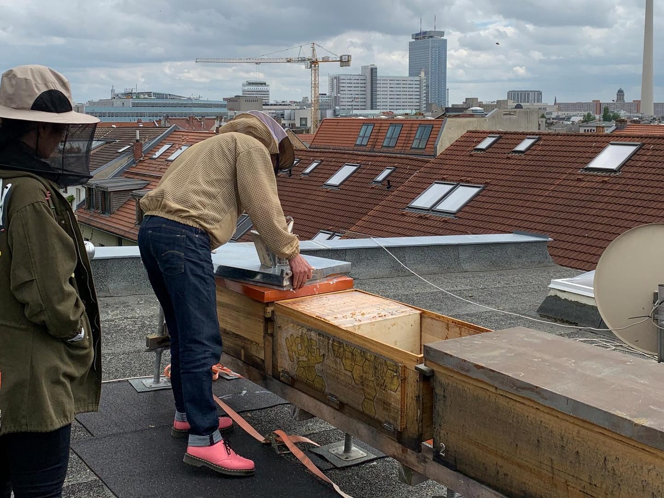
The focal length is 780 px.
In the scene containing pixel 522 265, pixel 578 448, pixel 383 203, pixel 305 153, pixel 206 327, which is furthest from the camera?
pixel 305 153

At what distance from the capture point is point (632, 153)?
16426 mm

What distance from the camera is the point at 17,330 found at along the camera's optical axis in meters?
2.73

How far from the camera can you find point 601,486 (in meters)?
2.53

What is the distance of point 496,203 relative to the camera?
1725 cm

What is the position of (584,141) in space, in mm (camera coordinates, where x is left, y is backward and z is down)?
(-6003, -18334, -2553)

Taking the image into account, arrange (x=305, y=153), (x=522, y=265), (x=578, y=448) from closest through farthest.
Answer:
1. (x=578, y=448)
2. (x=522, y=265)
3. (x=305, y=153)

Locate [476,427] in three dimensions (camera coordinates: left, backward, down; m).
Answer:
(-0.55, -2.98, 0.68)

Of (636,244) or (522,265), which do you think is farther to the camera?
(522,265)

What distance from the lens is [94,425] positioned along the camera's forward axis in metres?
4.66

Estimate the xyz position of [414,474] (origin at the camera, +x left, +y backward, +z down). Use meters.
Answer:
(-0.36, -3.44, 1.00)

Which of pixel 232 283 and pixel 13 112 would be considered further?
pixel 232 283

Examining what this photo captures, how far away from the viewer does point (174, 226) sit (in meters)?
3.87

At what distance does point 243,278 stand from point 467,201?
14.1 metres

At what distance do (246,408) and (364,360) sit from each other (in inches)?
66.8

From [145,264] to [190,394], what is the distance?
718 millimetres

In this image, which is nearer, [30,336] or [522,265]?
[30,336]

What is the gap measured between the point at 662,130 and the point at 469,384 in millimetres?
37762

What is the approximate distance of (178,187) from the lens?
154 inches

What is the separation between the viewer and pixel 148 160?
42.3 meters

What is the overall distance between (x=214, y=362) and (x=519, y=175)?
15.1 metres

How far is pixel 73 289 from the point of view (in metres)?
2.76

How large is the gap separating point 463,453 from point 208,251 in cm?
165
